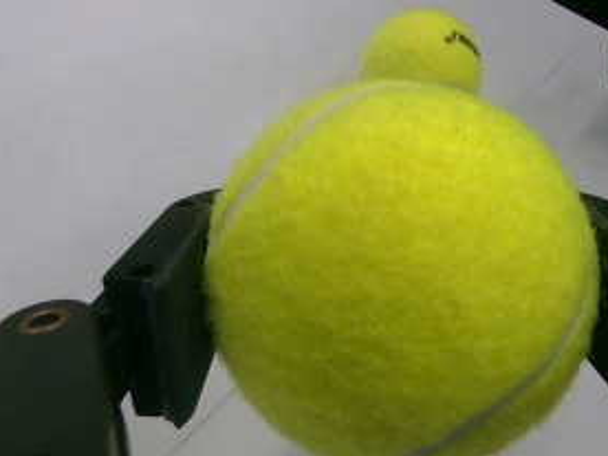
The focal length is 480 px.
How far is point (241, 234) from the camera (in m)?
0.081
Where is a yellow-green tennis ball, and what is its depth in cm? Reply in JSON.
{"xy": [402, 269], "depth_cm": 7.1}
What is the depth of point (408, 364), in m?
0.072
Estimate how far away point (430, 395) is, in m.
0.073
